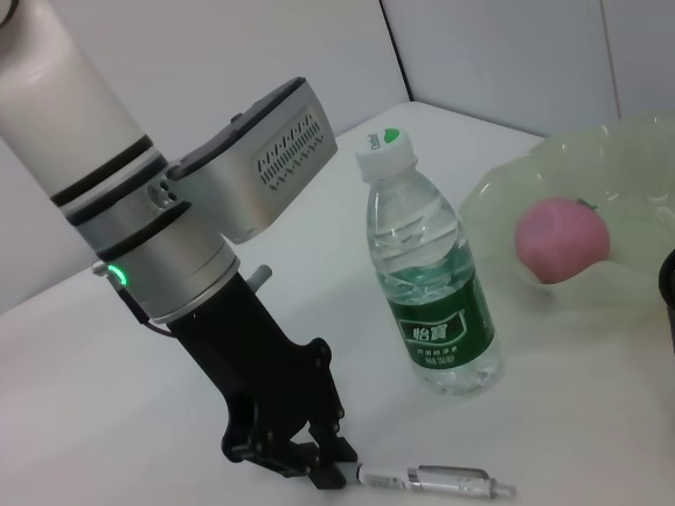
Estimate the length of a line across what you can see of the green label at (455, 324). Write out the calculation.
True size ~ 5.5 cm
Edges: (404, 340), (488, 314)
Apparent size = sqrt((488 - 404)**2 + (340 - 314)**2) = 88 px
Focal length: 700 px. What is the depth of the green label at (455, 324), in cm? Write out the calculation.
Distance = focal length * true size / apparent size = 700 * 5.5 / 88 = 43.8 cm
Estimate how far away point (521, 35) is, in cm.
68.9
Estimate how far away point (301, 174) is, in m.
0.353
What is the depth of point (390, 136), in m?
0.394
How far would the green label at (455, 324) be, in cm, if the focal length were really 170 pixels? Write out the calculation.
Distance = focal length * true size / apparent size = 170 * 5.5 / 88 = 10.6 cm
